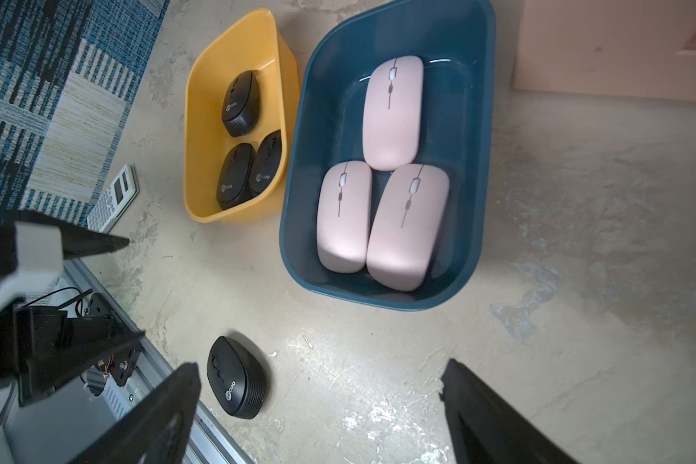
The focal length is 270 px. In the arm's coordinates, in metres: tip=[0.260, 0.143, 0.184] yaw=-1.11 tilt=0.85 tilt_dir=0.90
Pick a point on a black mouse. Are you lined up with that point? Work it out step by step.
Black mouse: at (234, 369)
Where the gripper would land if lowered straight down: (402, 343)
Error right in the picture ≈ -0.183 m
Error up in the picture ≈ -0.032 m
Picture right, in the arm's axes = (cos(yaw), sin(yaw)) = (cos(-1.11), sin(-1.11)) = (0.445, -0.896)
Picture up, in the arm's axes = (-sin(yaw), cos(yaw)) = (0.896, 0.445)
Move = error right × picture right + error up × picture up = -0.183 × (0.445, -0.896) + (-0.032) × (0.896, 0.445) = (-0.110, 0.150) m
Goal = tip + move = (0.260, 0.143) + (-0.110, 0.150) = (0.150, 0.293) m
Length of the move = √((-0.110)² + 0.150²) = 0.186 m
Lined up (within 0.02 m)? 0.186 ≥ 0.02, so no
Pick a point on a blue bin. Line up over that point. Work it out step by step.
Blue bin: at (443, 32)
Where the gripper would land if lowered straight down: (402, 343)
Error right in the picture ≈ 0.064 m
Error up in the picture ≈ 0.250 m
Picture right, in the arm's axes = (cos(yaw), sin(yaw)) = (cos(-1.11), sin(-1.11)) = (0.445, -0.896)
Picture up, in the arm's axes = (-sin(yaw), cos(yaw)) = (0.896, 0.445)
Move = error right × picture right + error up × picture up = 0.064 × (0.445, -0.896) + 0.250 × (0.896, 0.445) = (0.252, 0.054) m
Goal = tip + move = (0.260, 0.143) + (0.252, 0.054) = (0.512, 0.197) m
Length of the move = √(0.252² + 0.054²) = 0.258 m
Lined up before moving (within 0.02 m)? 0.258 ≥ 0.02, so no
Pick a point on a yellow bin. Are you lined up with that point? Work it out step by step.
Yellow bin: at (249, 48)
Where the gripper would land if lowered straight down: (402, 343)
Error right in the picture ≈ -0.172 m
Error up in the picture ≈ 0.357 m
Picture right, in the arm's axes = (cos(yaw), sin(yaw)) = (cos(-1.11), sin(-1.11)) = (0.445, -0.896)
Picture up, in the arm's axes = (-sin(yaw), cos(yaw)) = (0.896, 0.445)
Move = error right × picture right + error up × picture up = -0.172 × (0.445, -0.896) + 0.357 × (0.896, 0.445) = (0.243, 0.313) m
Goal = tip + move = (0.260, 0.143) + (0.243, 0.313) = (0.503, 0.456) m
Length of the move = √(0.243² + 0.313²) = 0.396 m
Lined up (within 0.02 m)? 0.396 ≥ 0.02, so no
